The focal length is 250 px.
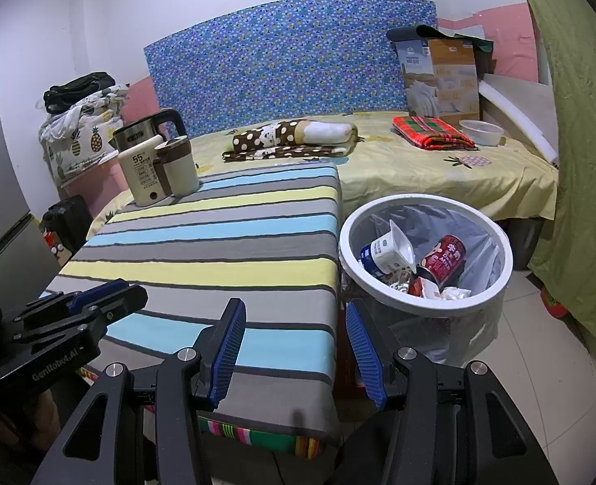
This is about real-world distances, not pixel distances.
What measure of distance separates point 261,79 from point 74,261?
1438mm

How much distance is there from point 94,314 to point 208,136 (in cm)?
162.3

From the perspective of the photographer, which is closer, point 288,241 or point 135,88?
point 288,241

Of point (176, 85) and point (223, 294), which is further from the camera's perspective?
point (176, 85)

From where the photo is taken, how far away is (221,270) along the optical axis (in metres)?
0.32

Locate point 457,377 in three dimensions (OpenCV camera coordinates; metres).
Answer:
(0.054, 0.045, 0.064)

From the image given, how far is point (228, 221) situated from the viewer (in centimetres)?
42.9

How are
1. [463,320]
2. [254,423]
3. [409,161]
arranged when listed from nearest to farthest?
1. [254,423]
2. [463,320]
3. [409,161]

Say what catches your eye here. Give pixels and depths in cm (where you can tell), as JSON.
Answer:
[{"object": "dotted brown roll", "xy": [296, 134], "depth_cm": 86.8}, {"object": "white yoghurt cup", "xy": [386, 251], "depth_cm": 31.2}, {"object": "red can", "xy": [444, 258], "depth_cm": 32.0}, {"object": "red plaid cloth", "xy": [432, 132], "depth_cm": 83.3}, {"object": "cardboard box", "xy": [440, 76], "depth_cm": 89.0}, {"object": "clear bowl", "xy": [481, 132]}]

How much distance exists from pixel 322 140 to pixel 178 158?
516 millimetres

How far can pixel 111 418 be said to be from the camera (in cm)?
4.1

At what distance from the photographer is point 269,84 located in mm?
1359

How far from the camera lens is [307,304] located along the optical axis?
25.7 centimetres

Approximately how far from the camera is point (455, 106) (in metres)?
0.98

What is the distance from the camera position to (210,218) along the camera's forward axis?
450 mm

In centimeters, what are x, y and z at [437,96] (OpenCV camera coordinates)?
(69.1, -71.4, 95.9)

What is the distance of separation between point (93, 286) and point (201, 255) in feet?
0.72

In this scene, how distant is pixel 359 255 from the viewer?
0.36m
